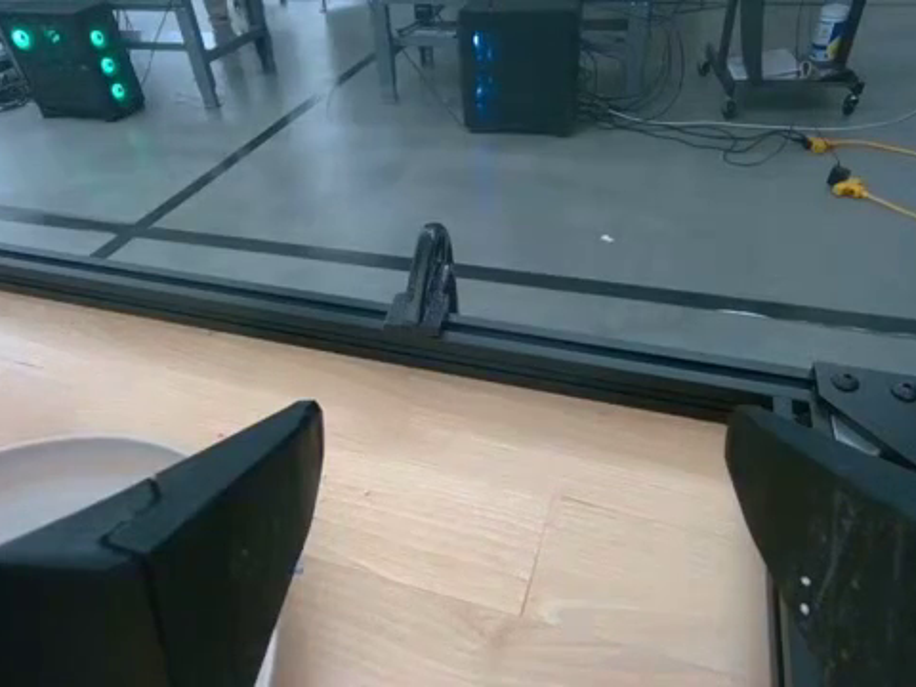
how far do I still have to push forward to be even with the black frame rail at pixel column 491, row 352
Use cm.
approximately 15.9 cm

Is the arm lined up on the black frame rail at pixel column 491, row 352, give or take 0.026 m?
no

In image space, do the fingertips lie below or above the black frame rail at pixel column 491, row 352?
below

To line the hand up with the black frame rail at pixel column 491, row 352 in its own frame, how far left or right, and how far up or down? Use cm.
0.1 cm left and 4.4 cm down

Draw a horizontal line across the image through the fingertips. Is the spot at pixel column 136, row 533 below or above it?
below

